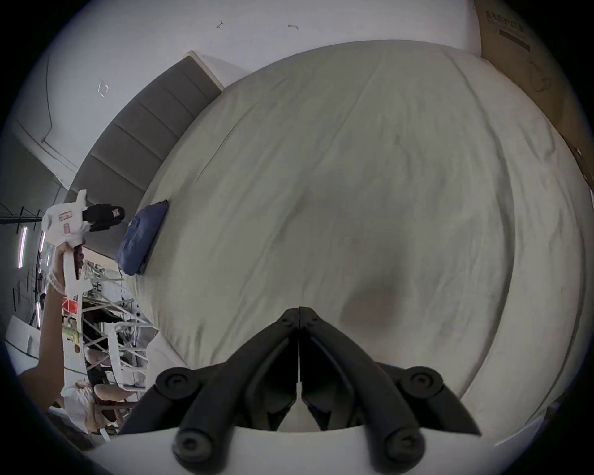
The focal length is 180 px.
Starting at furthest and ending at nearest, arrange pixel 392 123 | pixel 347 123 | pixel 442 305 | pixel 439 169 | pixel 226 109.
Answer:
pixel 226 109
pixel 347 123
pixel 392 123
pixel 439 169
pixel 442 305

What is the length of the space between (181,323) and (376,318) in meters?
0.243

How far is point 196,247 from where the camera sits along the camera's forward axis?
0.230 meters

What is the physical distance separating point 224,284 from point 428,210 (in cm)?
21.9

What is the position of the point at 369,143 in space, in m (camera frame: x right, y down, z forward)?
(0.084, -0.111, 0.174)

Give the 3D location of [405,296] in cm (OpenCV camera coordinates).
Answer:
(8.1, 4.4, 11.1)

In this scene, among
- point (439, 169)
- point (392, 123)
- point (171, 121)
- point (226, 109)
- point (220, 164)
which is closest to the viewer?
point (439, 169)

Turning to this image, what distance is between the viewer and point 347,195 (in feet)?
0.533

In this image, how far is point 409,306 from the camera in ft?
0.352

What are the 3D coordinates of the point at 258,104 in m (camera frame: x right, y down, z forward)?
(-0.096, -0.333, 0.350)

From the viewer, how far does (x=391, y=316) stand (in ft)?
0.361

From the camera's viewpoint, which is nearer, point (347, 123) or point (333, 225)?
point (333, 225)

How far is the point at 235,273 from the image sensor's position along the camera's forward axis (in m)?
0.182

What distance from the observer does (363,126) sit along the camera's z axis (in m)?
0.188

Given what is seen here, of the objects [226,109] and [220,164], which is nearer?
[220,164]

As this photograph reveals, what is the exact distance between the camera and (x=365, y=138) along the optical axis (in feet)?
0.588

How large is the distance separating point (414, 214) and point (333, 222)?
0.246 ft

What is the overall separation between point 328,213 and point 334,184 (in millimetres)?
34

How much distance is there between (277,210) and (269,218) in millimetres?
13

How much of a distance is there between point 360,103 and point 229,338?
0.360 m

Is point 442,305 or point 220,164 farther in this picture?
point 220,164

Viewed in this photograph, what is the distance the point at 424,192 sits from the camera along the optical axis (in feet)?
0.429

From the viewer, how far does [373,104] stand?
19.7 centimetres
